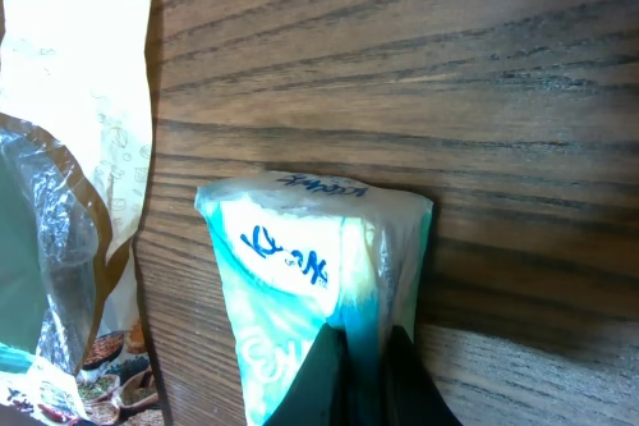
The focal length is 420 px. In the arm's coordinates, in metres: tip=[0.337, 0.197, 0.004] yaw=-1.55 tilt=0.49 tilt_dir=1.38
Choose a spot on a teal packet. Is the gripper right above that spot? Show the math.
Teal packet: pixel (292, 273)
Going straight down, the gripper lands at: (376, 345)
Error right in the image ≈ -0.018 m
Error up in the image ≈ 0.017 m
Image right, in the arm's axes = (cos(yaw), sin(yaw)) = (cos(-1.55), sin(-1.55)) = (0.021, -1.000)
Image up, in the arm's axes = (-sin(yaw), cos(yaw)) = (1.000, 0.021)
Move = error right × image right + error up × image up = -0.018 × (0.021, -1.000) + 0.017 × (1.000, 0.021) = (0.017, 0.018) m
Goal = tip + move = (0.337, 0.197) + (0.017, 0.018) = (0.354, 0.215) m
Length of the move = √(0.017² + 0.018²) = 0.025 m
Lined up (within 0.02 m)? 0.025 ≥ 0.02, so no
